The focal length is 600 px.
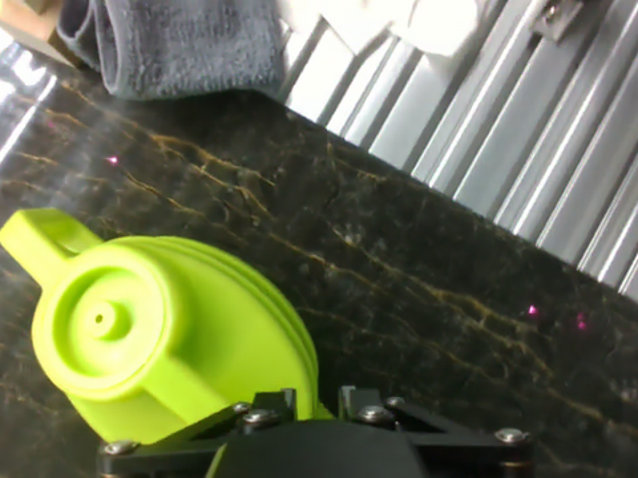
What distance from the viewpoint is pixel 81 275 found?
1.067 ft

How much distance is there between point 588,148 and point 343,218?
0.704ft

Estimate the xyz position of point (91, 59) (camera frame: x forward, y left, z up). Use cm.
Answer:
(43.3, 16.3, 12.9)

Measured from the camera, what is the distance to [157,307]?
1.010ft

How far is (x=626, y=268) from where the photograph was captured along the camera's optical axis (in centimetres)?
49.6

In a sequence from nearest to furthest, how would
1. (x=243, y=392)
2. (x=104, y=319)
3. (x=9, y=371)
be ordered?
(x=104, y=319) < (x=243, y=392) < (x=9, y=371)

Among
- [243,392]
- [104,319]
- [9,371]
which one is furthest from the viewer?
[9,371]

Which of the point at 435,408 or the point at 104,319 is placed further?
the point at 435,408

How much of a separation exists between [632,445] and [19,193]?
0.527 m

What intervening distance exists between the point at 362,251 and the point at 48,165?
0.257 m

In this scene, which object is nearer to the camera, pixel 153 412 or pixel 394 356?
pixel 153 412

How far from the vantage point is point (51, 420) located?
46.7 cm

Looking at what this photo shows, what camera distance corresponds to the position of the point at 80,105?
1.573 ft

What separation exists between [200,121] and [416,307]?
0.230 m

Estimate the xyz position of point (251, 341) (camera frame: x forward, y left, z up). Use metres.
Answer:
(0.338, 0.038, -0.058)

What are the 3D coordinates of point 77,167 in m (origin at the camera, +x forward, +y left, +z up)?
(0.477, 0.190, 0.056)

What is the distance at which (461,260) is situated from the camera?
48.9 centimetres

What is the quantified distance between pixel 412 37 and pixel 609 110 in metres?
0.177

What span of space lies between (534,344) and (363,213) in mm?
175

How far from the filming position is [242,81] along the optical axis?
449mm

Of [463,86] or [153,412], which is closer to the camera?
[153,412]

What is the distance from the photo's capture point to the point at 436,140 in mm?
495

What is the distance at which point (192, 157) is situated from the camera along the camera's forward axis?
0.482 metres
